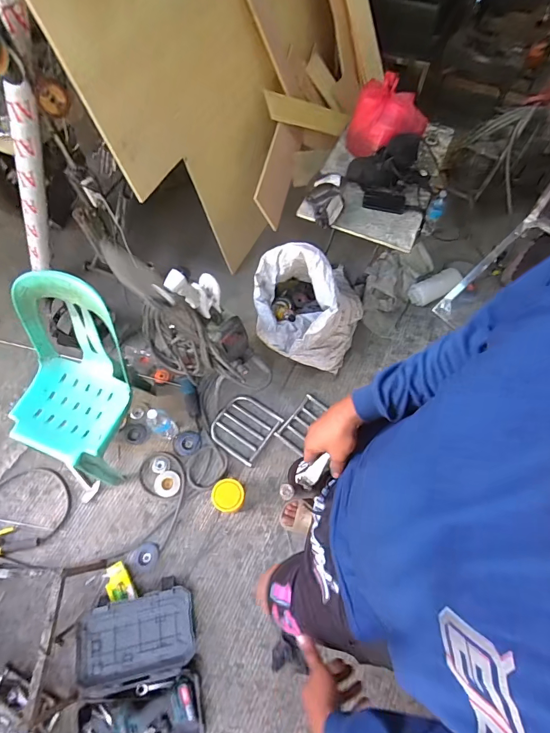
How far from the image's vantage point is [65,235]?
6.546 ft

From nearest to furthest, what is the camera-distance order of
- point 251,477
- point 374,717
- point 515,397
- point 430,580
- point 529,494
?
1. point 529,494
2. point 515,397
3. point 430,580
4. point 374,717
5. point 251,477

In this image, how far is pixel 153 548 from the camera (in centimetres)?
140.5

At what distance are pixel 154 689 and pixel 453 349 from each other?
1.388 m

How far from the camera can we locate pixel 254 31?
4.730ft

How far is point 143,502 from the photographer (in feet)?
4.846

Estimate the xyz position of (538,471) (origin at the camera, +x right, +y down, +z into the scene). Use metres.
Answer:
(0.142, 0.057, 0.205)

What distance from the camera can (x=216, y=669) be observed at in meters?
1.226

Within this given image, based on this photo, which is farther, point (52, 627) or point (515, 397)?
point (52, 627)

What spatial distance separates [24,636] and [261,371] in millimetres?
1195

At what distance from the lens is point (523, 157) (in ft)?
6.850

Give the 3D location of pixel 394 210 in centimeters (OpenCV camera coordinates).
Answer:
(47.9, -62.9, 154.0)

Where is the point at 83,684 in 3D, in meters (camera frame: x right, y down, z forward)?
(-0.601, 1.000, 1.172)

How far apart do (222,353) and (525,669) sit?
1182 mm

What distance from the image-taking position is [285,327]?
159.7cm

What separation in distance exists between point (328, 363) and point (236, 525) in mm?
769

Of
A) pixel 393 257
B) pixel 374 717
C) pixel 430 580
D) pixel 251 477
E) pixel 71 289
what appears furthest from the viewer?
pixel 393 257

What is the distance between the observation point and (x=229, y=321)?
1.313 m

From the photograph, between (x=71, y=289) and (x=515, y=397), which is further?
(x=71, y=289)

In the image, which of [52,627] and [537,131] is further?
[537,131]

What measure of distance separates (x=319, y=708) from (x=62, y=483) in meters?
1.352

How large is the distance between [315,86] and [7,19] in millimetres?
1325

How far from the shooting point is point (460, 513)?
0.804ft
